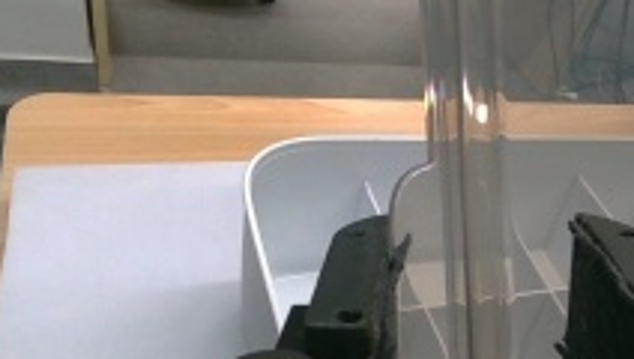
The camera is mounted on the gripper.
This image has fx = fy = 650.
In three-dimensional space, how far apart are the spot at (x=288, y=55) and the spot at (x=79, y=67), in metres? A rough figure will do. About 0.5 m.
Depth of the spot at (x=100, y=169) from the viewer, in metres? A rough figure will do. About 0.4 m.
Which sits further from the lens, the spot at (x=79, y=67) or the spot at (x=288, y=55)? The spot at (x=288, y=55).
how far the spot at (x=387, y=76) from the spot at (x=369, y=103)
Measure in metres. A rough figure will do. About 1.3 m.
hey which is further back, the spot at (x=387, y=76) or the spot at (x=58, y=16) The spot at (x=387, y=76).
